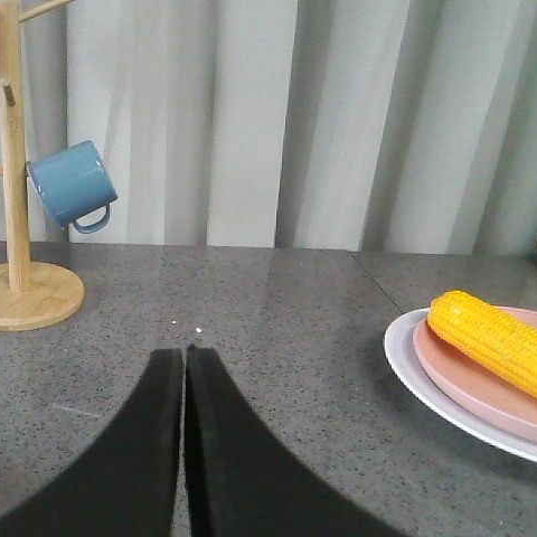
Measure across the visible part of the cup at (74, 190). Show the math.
Physical size ≈ 6.5 cm
Endpoints: (44, 204), (107, 176)
Apparent size = √((107 − 44)² + (204 − 176)²) = 69 px
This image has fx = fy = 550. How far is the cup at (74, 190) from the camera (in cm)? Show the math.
Depth = focal length × physical size / apparent size = 550 × 6.5 / 69 = 51.8 cm
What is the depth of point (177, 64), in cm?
66.0
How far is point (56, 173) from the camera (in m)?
0.516
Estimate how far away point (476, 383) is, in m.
0.462
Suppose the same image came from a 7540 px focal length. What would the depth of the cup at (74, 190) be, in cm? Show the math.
Depth = focal length × physical size / apparent size = 7540 × 6.5 / 69 = 710.3 cm
